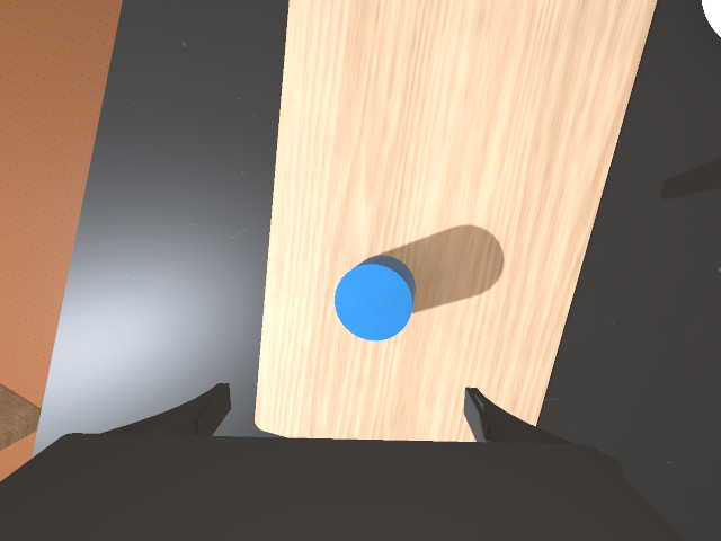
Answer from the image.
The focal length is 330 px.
Which one is farther, camera-wise: the cylinder at x=375, y=298 or pixel x=14, y=218? Answer: Pixel x=14, y=218
I want the one farther from the camera, pixel x=14, y=204 or pixel x=278, y=148. Answer: Pixel x=14, y=204
From where this photo was taken, how far away is pixel x=65, y=62 in inches? Answer: Approx. 45.2 inches
Depth reading at pixel x=194, y=116 in inches? Answer: Approx. 11.1 inches
What distance is pixel x=709, y=445 from the camera at in inches? Answer: Approx. 9.5 inches
7.5 inches — is pixel x=497, y=275 closer than that to the camera? Answer: No
